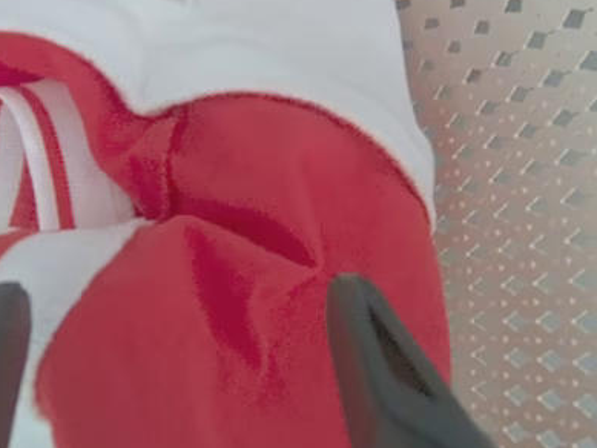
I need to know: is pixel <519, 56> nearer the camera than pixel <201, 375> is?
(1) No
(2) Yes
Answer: (1) No
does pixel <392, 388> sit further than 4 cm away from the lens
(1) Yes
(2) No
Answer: (1) Yes
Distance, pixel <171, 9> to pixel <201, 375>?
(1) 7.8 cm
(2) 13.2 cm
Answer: (1) 7.8 cm
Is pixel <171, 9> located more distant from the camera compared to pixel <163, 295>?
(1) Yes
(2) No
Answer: (1) Yes
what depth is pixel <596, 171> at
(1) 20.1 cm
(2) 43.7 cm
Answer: (1) 20.1 cm
